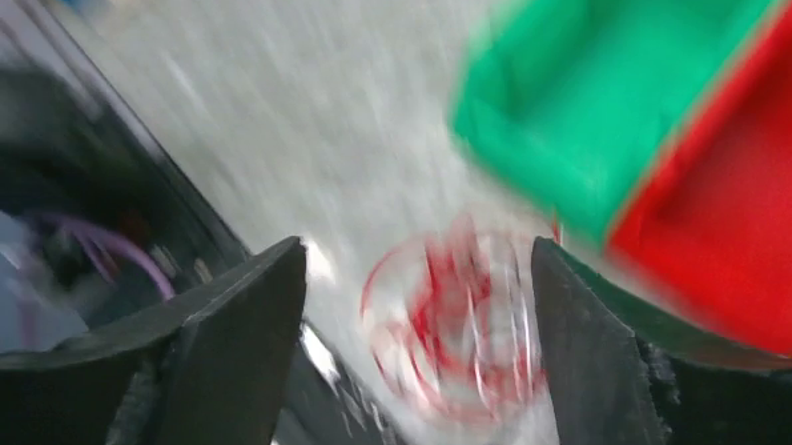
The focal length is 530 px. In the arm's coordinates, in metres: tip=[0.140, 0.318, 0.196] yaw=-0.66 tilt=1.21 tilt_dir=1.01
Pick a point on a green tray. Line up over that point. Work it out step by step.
Green tray: at (590, 67)
Spot straight below the gripper: (512, 307)
Error right in the image ≈ 0.060 m
Error up in the image ≈ 0.156 m
Image right, in the arm's axes = (cos(yaw), sin(yaw)) = (cos(-0.66), sin(-0.66)) = (0.790, -0.613)
Image up, in the arm's axes = (-sin(yaw), cos(yaw)) = (0.613, 0.790)
Move = error right · image right + error up · image up = 0.060 · (0.790, -0.613) + 0.156 · (0.613, 0.790) = (0.143, 0.086) m
Goal = tip + move = (0.140, 0.318) + (0.143, 0.086) = (0.283, 0.404) m
Length of the move = √(0.143² + 0.086²) = 0.167 m
Lined up already (within 0.02 m)? 0.167 ≥ 0.02, so no
